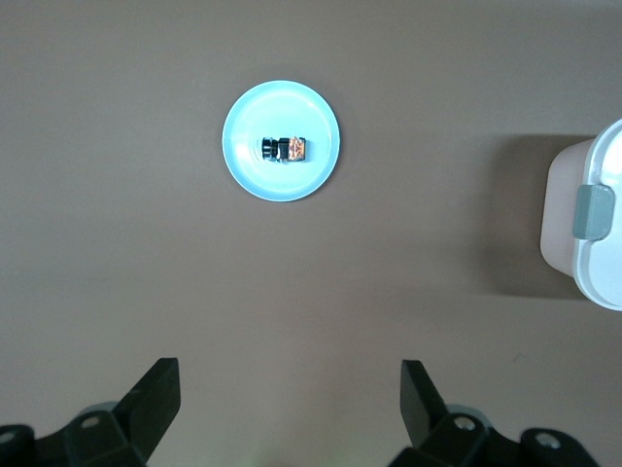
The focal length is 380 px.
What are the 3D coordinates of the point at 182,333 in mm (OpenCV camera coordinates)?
(-232, 168, 661)

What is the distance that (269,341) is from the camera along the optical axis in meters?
0.65

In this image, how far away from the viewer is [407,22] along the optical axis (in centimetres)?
57.0

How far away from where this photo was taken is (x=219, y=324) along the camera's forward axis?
2.145ft

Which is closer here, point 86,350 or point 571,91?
point 571,91

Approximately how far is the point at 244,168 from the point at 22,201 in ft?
1.30

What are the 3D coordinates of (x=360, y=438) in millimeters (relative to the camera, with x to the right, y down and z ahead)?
(82, 357, 667)

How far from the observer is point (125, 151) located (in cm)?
62.4

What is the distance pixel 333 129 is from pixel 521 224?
0.34m

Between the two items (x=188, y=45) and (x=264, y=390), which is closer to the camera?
(x=188, y=45)

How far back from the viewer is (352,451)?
671 millimetres

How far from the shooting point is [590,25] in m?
0.56

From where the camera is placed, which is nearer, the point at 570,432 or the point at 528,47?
the point at 528,47

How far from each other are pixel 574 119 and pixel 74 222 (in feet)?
2.73

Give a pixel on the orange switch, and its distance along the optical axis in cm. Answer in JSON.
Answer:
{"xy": [284, 147], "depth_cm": 58.0}

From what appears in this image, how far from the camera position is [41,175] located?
2.093ft

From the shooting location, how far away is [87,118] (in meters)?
0.62

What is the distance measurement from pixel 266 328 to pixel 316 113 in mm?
366
